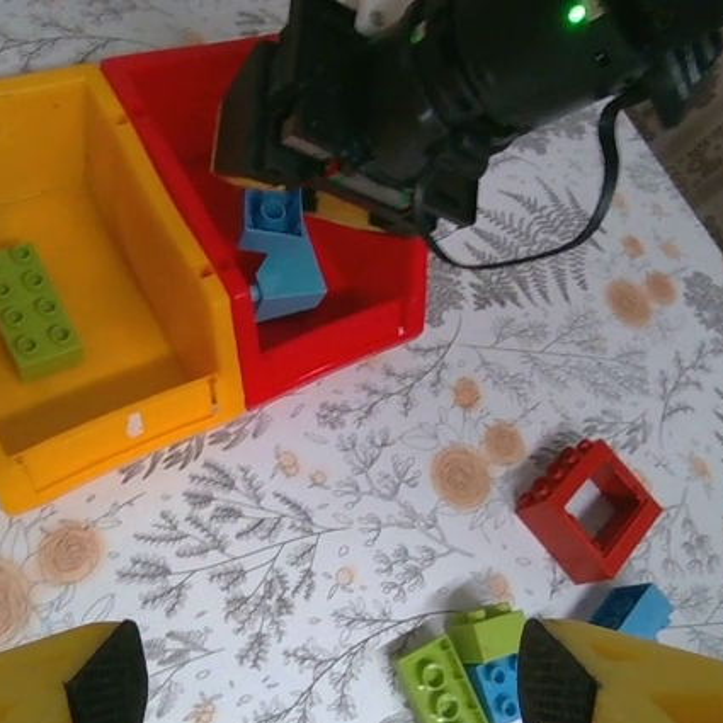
Moving left or right — which one takes the gripper away from the red lego at (591, 560)?
Left.
Considering the location of the red lego at (591, 560), what displacement along the camera's left/right, up/down and forward/back would the small green brick at (485, 633) need to reach it?
7.1 cm to the right, 2.7 cm up and 4.3 cm forward.
